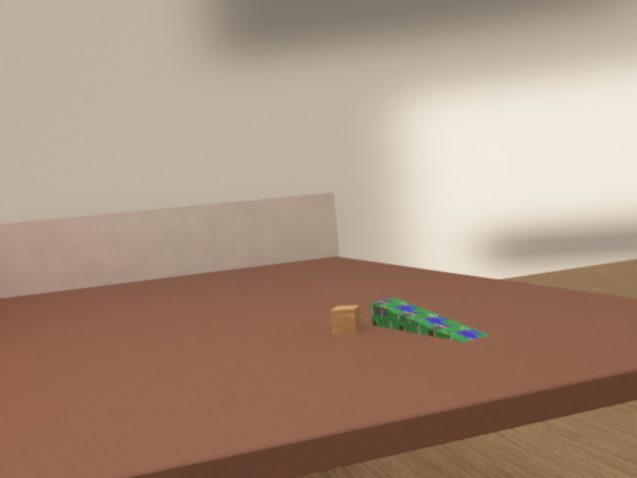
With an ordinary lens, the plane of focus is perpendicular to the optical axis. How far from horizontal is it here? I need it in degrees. 87°
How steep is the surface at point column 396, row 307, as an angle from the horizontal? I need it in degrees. 10°
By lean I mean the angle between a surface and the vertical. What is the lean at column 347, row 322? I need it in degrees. 0°
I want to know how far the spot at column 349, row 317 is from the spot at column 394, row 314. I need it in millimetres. 60 mm
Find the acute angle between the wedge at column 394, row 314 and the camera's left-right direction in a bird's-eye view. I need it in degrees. 59°
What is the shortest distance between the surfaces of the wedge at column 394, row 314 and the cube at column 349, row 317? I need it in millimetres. 22 mm
